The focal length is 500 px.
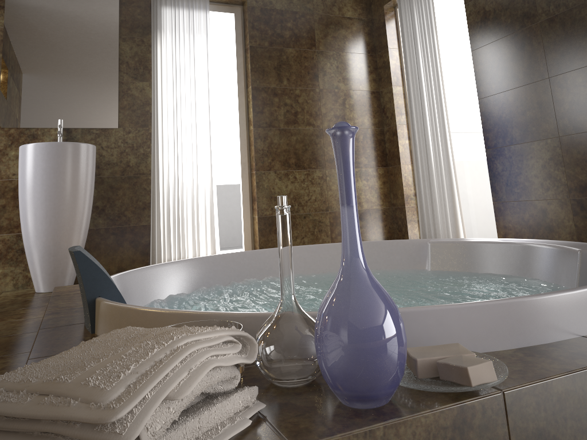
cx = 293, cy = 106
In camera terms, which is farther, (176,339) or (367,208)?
(367,208)

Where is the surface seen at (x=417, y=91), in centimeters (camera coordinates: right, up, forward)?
(101, 12, 405)

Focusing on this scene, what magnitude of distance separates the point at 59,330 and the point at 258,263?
1.22 meters

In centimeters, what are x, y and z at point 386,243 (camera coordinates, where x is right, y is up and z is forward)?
(48, -71, 256)

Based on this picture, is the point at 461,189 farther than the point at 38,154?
Yes

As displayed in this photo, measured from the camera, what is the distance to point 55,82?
355cm

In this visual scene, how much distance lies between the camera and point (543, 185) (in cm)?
299

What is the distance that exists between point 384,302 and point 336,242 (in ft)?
11.7

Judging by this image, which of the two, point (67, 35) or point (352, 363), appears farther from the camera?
point (67, 35)

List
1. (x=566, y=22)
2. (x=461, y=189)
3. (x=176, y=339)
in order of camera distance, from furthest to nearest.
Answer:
(x=461, y=189)
(x=566, y=22)
(x=176, y=339)

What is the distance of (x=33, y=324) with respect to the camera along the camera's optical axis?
6.75ft

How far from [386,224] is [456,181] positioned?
96 cm

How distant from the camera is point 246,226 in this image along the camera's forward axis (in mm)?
3983

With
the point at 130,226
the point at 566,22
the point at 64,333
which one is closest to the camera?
the point at 64,333

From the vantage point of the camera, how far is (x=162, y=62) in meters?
3.89

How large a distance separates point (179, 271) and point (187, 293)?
10 cm

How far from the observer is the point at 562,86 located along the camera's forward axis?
2.89 metres

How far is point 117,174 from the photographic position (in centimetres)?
359

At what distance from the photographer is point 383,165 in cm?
449

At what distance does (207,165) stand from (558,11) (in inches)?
103

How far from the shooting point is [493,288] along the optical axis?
177 cm

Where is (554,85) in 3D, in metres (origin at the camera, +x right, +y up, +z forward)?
(1.55, 0.12, 2.94)

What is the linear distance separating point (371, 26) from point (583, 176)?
248cm
